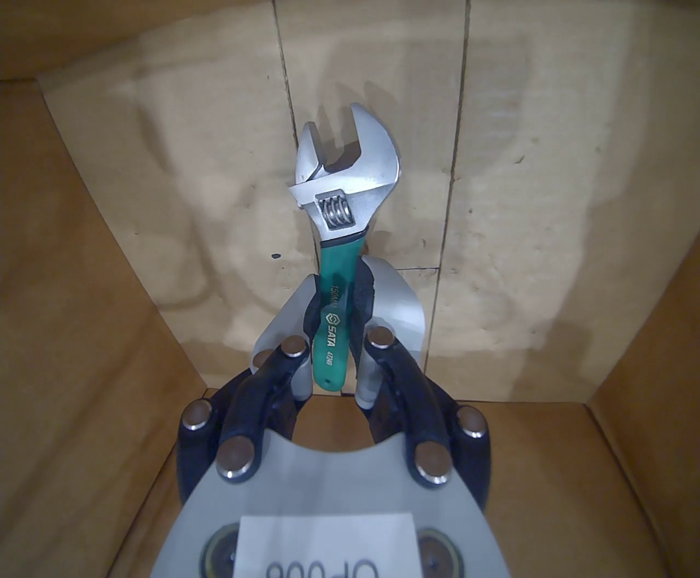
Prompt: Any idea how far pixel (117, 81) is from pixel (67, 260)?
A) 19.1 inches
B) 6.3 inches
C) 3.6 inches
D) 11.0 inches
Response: C

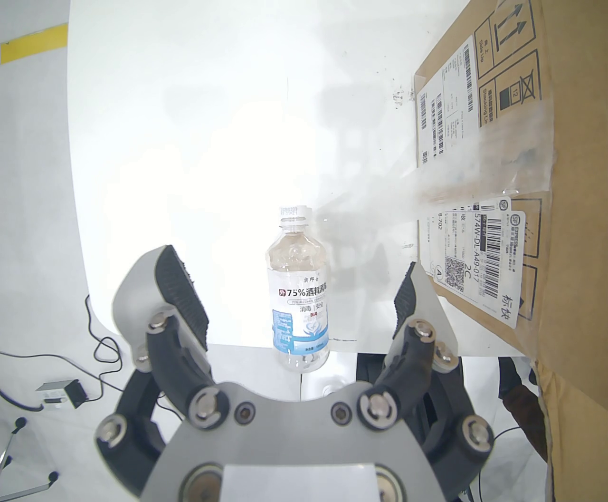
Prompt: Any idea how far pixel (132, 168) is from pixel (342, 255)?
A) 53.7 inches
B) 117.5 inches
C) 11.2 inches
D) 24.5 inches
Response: C

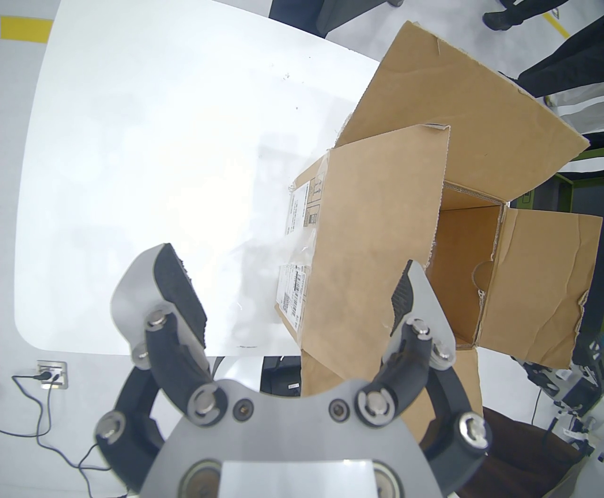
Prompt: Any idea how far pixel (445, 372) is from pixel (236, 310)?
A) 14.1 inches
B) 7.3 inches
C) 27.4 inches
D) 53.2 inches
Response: A

